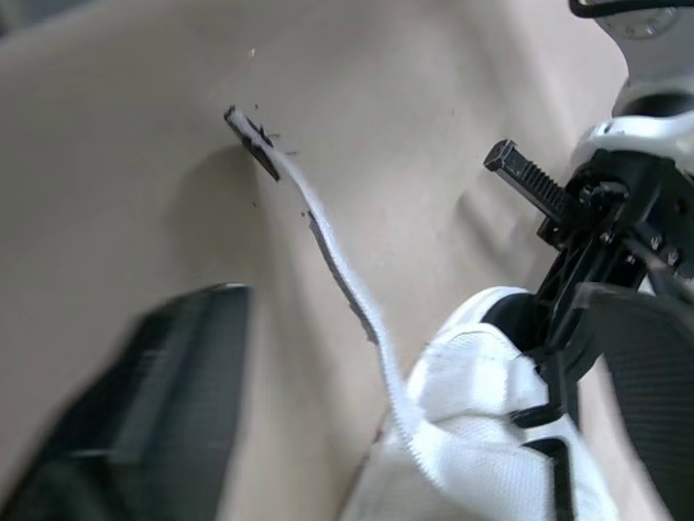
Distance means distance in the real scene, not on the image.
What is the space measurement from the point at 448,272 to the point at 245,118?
0.102 metres

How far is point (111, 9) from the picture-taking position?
12.7 centimetres

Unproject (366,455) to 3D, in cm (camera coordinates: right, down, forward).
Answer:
(0.6, 6.2, 15.8)

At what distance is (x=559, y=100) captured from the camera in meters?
0.298

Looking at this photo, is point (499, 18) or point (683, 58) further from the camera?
point (499, 18)

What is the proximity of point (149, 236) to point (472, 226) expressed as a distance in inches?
5.53

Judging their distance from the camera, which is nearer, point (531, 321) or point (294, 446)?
point (294, 446)

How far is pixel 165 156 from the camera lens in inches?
5.11

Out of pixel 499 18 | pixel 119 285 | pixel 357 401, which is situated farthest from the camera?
pixel 499 18

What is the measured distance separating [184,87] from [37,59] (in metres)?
0.034

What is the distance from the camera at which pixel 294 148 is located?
15.8 centimetres

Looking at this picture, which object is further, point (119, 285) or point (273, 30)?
point (273, 30)

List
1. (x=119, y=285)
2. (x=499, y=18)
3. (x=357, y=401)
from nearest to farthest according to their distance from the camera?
(x=119, y=285), (x=357, y=401), (x=499, y=18)

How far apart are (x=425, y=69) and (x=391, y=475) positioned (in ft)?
0.531

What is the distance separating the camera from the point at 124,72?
126mm

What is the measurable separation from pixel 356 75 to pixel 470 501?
0.474 ft

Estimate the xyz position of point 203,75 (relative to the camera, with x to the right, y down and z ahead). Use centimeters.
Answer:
(-4.1, -5.2, 14.1)

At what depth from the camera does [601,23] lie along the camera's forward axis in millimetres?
217

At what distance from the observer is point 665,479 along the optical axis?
0.074 m

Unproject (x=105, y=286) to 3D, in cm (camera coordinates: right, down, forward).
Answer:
(-5.5, 0.6, 11.6)

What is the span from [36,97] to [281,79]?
0.070m

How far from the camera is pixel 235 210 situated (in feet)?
0.463

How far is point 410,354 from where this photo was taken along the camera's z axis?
7.11 inches
